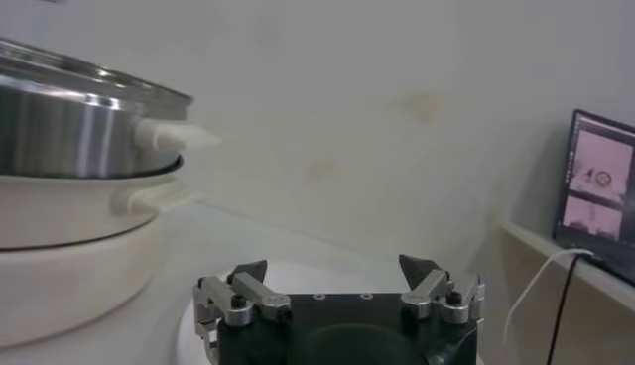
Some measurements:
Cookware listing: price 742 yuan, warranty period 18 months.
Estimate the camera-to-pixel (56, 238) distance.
That's 25.0 cm.
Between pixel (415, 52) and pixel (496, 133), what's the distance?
The distance is about 23.6 cm.
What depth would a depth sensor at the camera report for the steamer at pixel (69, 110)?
Its depth is about 22.7 cm.
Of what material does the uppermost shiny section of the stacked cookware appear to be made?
Polished metal, possibly stainless steel.
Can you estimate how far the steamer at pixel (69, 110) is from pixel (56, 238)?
I'd say 10.0 cm.
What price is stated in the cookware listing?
The stated price is 742 yuan.
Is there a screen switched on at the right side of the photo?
Yes, there is.
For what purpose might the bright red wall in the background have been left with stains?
The wall in the background is not bright red; it is white or pale grey, and the purpose of its stains cannot be determined.
